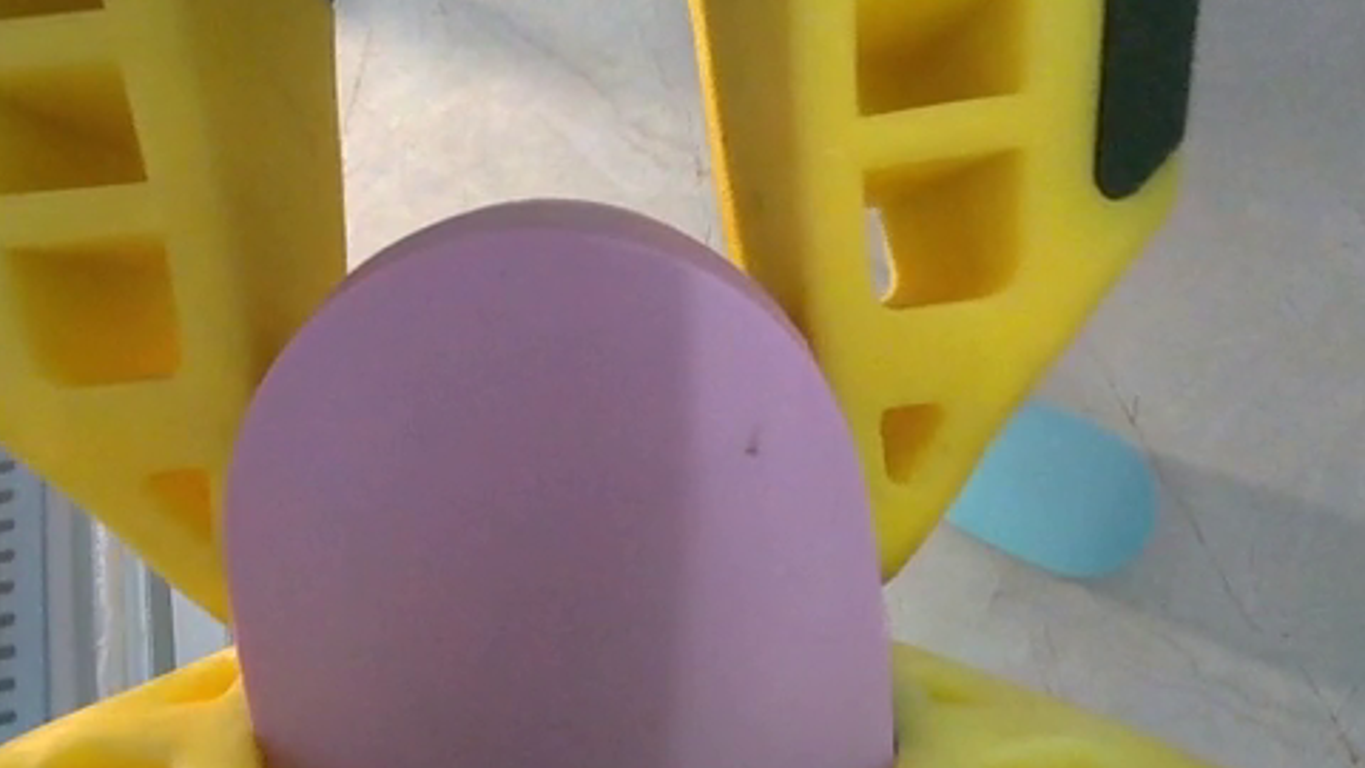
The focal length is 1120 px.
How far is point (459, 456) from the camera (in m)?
0.07
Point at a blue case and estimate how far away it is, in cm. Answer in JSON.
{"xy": [1050, 487], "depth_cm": 29.1}
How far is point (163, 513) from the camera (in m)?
0.08
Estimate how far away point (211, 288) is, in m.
0.07
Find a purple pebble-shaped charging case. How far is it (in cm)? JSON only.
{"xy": [553, 595], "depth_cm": 6.6}
